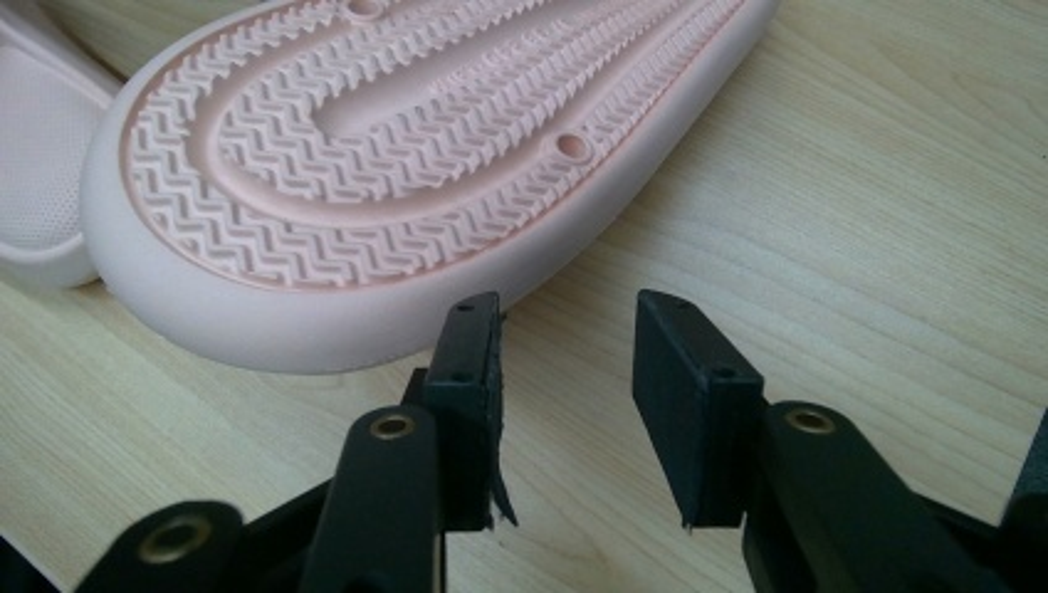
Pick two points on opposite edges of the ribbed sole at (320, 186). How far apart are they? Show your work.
Actual span ≈ 13.3 cm
Opposite edges: (82, 186), (641, 186)
Apparent span = 641 - 82 = 559 px
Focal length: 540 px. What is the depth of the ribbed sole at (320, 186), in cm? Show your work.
Depth = focal length * actual span / apparent span = 540 * 13.3 / 559 = 12.8 cm
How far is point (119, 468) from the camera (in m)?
0.211
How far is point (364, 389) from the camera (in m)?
0.209
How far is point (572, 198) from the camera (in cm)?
13.2
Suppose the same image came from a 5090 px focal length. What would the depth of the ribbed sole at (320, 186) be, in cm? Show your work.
Depth = focal length * actual span / apparent span = 5090 * 13.3 / 559 = 121.1 cm
